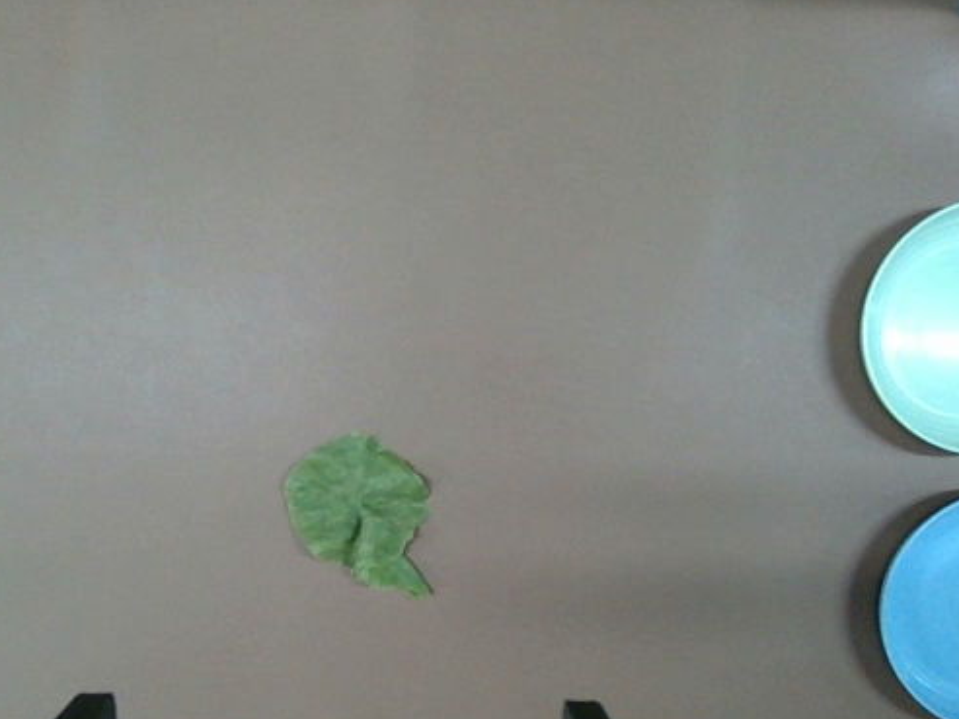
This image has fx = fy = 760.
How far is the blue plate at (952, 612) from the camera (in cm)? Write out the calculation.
Actual span ≈ 16.9 cm
Edge pixels: (941, 509), (941, 718)
Span in pixels = 718 - 509 = 209 px
Depth = focal length * actual span / span in pixels = 760 * 16.9 / 209 = 61.5 cm
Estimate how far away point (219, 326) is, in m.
0.620
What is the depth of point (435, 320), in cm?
61.4
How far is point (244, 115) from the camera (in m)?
0.609
